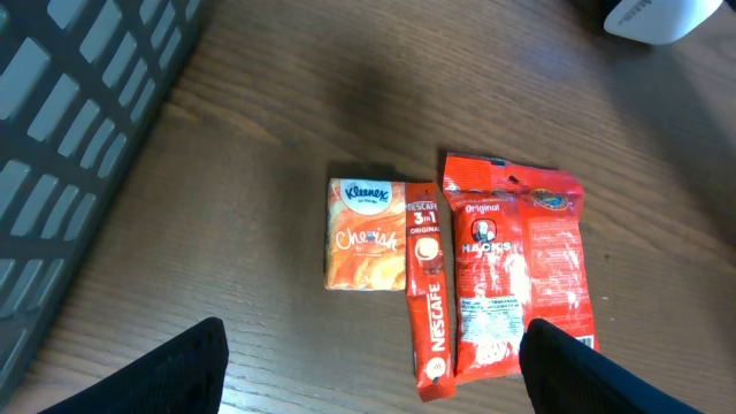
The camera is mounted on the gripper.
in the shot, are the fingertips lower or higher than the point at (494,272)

lower

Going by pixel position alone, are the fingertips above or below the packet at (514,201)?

below

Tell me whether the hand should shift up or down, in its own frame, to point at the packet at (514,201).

down

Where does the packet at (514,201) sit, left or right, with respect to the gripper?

right

